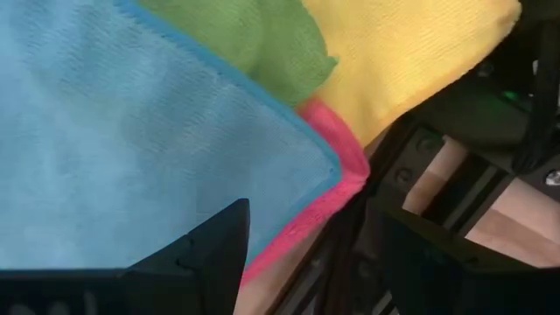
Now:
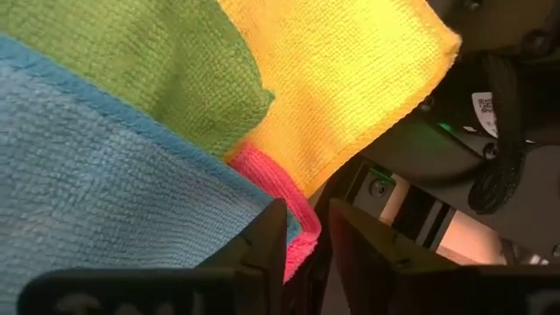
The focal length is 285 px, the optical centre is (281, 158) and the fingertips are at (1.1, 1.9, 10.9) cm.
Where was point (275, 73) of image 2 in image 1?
[344, 42]
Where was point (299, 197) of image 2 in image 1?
[355, 144]
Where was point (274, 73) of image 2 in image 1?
[343, 43]
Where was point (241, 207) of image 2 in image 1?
[305, 143]
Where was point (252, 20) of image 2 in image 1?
[326, 3]
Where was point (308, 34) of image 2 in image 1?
[376, 7]
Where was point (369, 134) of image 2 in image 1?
[419, 96]
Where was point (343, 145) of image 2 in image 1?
[395, 104]
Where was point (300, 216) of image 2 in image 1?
[353, 160]
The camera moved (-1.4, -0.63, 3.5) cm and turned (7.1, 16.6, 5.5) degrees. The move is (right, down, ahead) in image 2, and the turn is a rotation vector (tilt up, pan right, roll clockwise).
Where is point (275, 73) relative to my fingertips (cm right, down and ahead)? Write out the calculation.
Same point in image 1: (344, 42)
Lens distortion: small
Without the rotation = (344, 42) rotated by (-7.1, -16.6, -5.5) degrees = (250, 82)
Shift in x = 250 - 275 = -25 px
Pixels from centre = 250 - 281 = -31 px
Depth = (focal length * move right - pixels from centre * move ahead) / shift = (285 * (-1.4) - (-31) * 3.5) / (-25) = (-399 - (-108.5)) / (-25) = -290.5 / (-25) = 11.6 cm
Right of the camera = (x - centre x) * depth / focal length = (275 - 281) * 11.6 / 285 = -0.2 cm
Down from the camera = (y - centre y) * depth / focal length = (73 - 158) * 11.6 / 285 = -3.5 cm
Offset = (right, down, depth) - fingertips = (-0.2, -3.5, 11.6) - (1.1, 1.9, 10.9) = (-1.3, -5.4, 0.7) cm
Would closing now pinch that exact spot? no
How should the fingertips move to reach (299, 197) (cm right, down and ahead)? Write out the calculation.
Same point in image 1: (355, 144)
Lens distortion: small
Without the rotation = (355, 144) rotated by (-7.1, -16.6, -5.5) degrees = (271, 177)
Shift in x = 271 - 299 = -28 px
Pixels from centre = 271 - 281 = -10 px
Depth = (focal length * move right - pixels from centre * move ahead) / shift = (285 * (-1.4) - (-10) * 3.5) / (-28) = (-399 - (-35)) / (-28) = -364 / (-28) = 13.0 cm
Right of the camera = (x - centre x) * depth / focal length = (299 - 281) * 13.0 / 285 = 0.8 cm
Down from the camera = (y - centre y) * depth / focal length = (197 - 158) * 13.0 / 285 = 1.8 cm
Offset = (right, down, depth) - fingertips = (0.8, 1.8, 13.0) - (1.1, 1.9, 10.9) = (-0.3, -0.1, 2.1) cm
Would closing now pinch that exact spot? no
